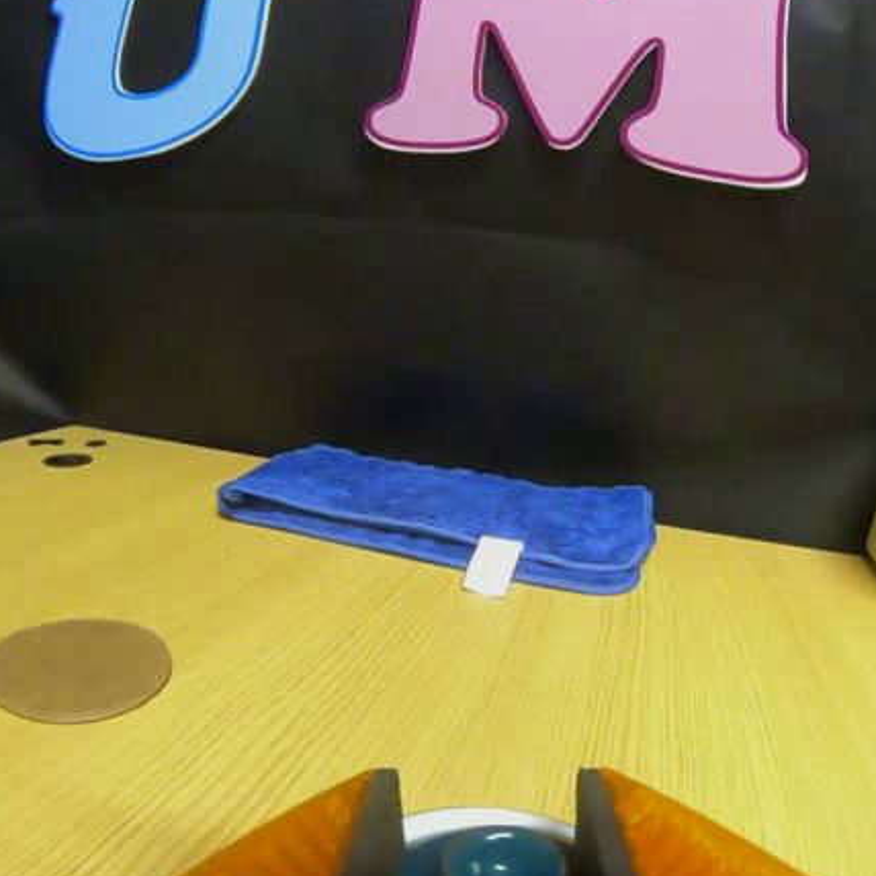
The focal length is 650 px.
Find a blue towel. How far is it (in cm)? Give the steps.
Pixel: (396, 506)
Edge pixels: (222, 488), (652, 544)
Span in pixels = sqrt((652 - 222)^2 + (544 - 488)^2) = 434 px
Real span: about 38.3 cm
Depth = focal length * real span / span in pixels = 650 * 38.3 / 434 = 57.4 cm
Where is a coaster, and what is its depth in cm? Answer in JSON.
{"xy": [78, 670], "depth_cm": 26.3}
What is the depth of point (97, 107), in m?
0.508
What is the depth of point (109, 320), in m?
0.662
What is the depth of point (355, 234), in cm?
57.5
